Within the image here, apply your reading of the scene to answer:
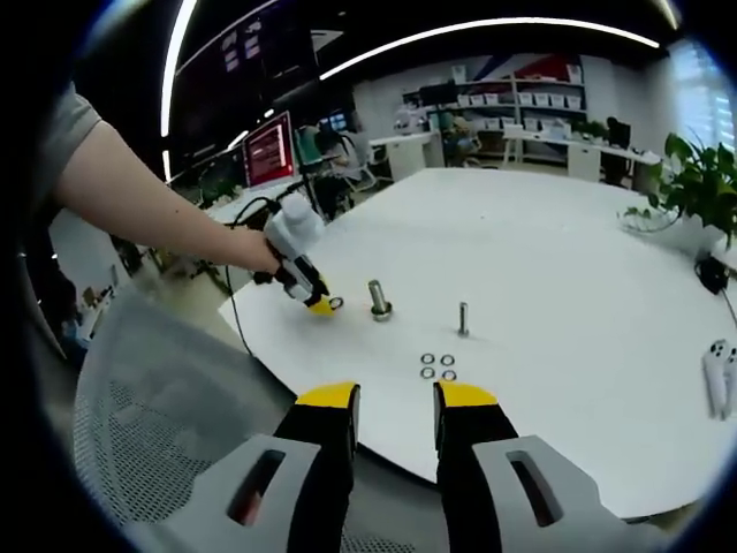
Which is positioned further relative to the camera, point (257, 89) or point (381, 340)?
point (257, 89)

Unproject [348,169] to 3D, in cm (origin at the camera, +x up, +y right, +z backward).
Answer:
(116.7, -42.2, -248.1)

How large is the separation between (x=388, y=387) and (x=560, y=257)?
16.58 inches

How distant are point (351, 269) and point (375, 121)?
20.362 feet

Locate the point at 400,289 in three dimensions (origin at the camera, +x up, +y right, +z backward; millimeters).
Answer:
(-25, 25, -450)

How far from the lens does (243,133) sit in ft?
13.51

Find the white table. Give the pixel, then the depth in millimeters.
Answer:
(554, 301), 332 millimeters

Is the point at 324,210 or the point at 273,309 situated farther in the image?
the point at 324,210

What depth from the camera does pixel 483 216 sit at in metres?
0.63

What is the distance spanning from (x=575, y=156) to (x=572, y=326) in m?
2.84

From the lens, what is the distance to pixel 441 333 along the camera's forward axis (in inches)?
13.53

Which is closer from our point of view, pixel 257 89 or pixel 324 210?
pixel 324 210

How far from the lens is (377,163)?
151.44 inches

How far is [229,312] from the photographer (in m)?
0.51

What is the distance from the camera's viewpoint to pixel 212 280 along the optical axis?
8.775ft

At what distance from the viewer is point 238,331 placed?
1.455ft

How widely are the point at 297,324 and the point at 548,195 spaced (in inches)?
33.88

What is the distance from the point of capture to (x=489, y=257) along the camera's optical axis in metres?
0.47
